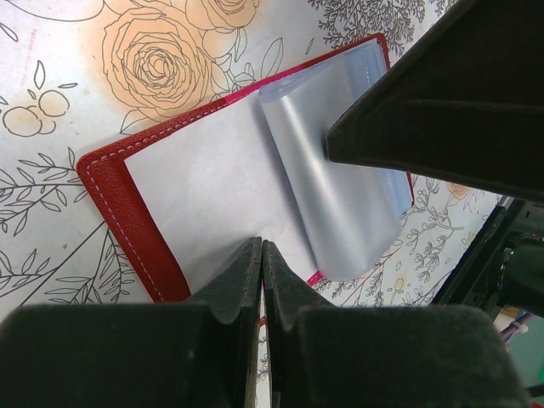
<question>In this image, which is closer: the point at <490, 113> or the point at <161, 224>?</question>
<answer>Closer: the point at <490, 113></answer>
<question>Range to the point at <83, 221>?</question>
<answer>Maybe 4.5 inches.</answer>
<question>Need to know the nearer one: the point at <472, 72> or the point at <110, 78>.</question>
<answer>That would be the point at <472, 72>.</answer>
<question>how far the point at <110, 78> from the point at <382, 355></question>
<answer>roughly 4.6 inches</answer>
<question>depth of the point at <382, 355></question>
<answer>Approximately 1.2 inches.</answer>
